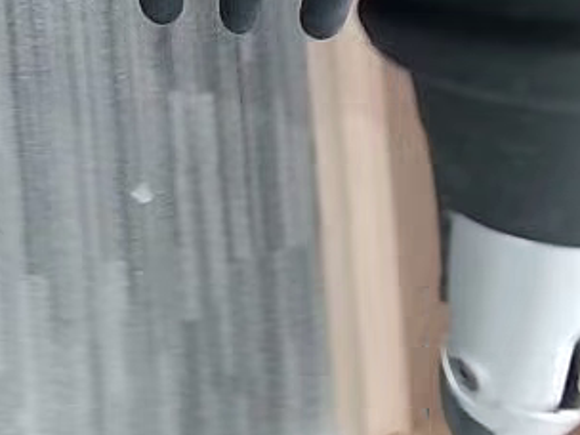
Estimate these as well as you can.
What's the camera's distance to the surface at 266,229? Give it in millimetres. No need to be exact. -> about 893 mm
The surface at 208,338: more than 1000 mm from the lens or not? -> no
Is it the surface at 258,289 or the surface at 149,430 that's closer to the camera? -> the surface at 149,430
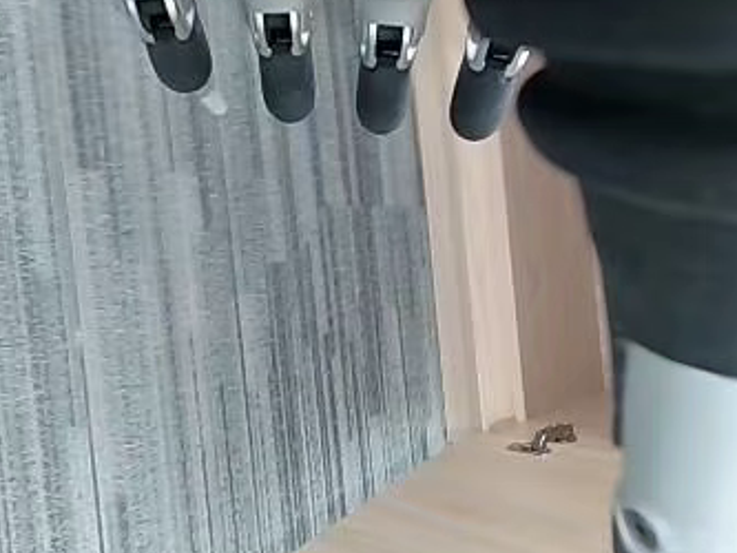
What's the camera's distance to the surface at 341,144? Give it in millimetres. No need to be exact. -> about 884 mm
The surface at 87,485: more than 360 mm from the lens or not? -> yes
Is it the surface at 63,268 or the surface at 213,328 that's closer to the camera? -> the surface at 63,268
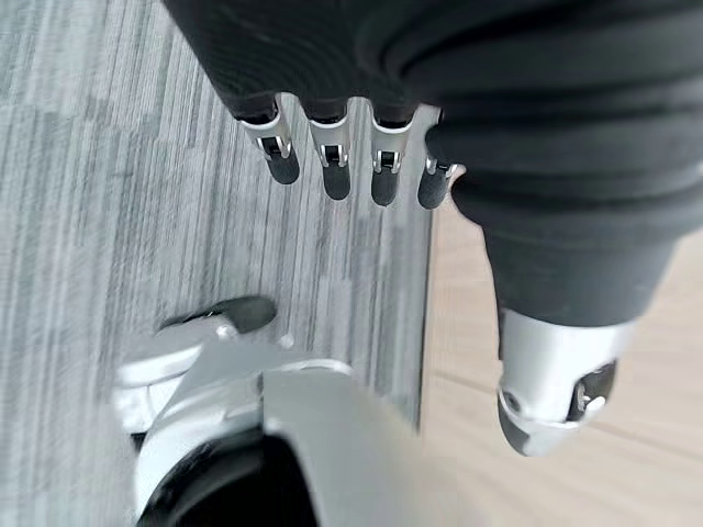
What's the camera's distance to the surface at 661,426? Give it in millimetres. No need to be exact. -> about 415 mm
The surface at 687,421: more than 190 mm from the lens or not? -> yes
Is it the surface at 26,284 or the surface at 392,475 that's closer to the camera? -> the surface at 392,475
